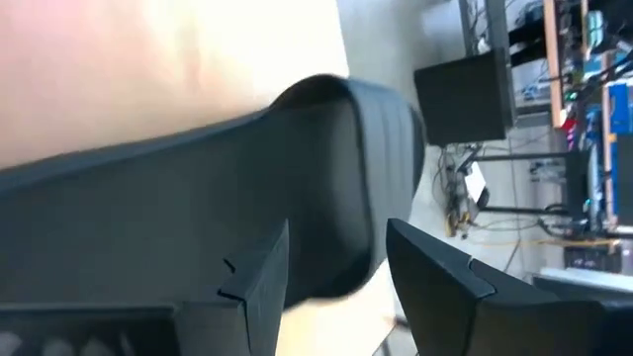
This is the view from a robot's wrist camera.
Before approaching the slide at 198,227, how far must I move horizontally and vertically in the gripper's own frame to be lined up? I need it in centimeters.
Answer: 11.6 cm left / 8.8 cm down
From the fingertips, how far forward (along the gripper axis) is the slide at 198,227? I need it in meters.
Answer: about 0.159 m
